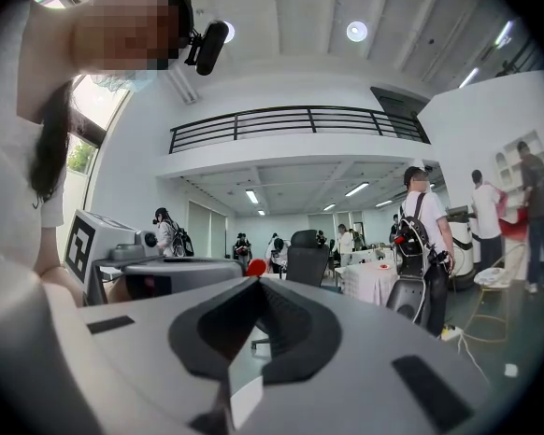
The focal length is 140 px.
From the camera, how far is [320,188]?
3.985m

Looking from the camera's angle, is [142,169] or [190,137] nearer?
[142,169]

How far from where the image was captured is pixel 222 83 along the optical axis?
2.648 m

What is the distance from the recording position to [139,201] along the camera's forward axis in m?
1.888

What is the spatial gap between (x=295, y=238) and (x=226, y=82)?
414.0cm

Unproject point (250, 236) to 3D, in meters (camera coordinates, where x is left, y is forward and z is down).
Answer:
(0.854, 5.430, 0.753)

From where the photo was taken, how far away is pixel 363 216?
5.208 meters

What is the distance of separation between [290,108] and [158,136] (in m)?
2.822

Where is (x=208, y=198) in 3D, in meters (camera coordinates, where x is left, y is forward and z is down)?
(2.174, 4.563, -0.652)

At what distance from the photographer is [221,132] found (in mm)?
2497

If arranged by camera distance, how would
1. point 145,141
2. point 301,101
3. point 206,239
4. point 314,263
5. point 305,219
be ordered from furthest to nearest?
point 305,219 → point 206,239 → point 301,101 → point 145,141 → point 314,263

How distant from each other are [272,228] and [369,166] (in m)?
3.801

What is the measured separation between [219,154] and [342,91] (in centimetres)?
334.3

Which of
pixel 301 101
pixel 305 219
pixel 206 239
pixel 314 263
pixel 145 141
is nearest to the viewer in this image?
pixel 314 263

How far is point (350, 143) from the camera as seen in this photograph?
6.875 ft

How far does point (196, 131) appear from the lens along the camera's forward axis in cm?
253.4

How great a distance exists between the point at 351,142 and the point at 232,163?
6.960ft

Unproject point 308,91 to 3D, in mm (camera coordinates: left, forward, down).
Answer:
(-893, 2535, -2887)

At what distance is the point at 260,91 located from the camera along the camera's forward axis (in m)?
2.592

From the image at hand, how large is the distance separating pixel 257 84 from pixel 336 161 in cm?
267.5

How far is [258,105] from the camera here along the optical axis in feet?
8.362

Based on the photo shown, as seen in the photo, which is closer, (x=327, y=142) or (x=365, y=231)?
(x=327, y=142)

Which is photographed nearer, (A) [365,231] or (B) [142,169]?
(B) [142,169]
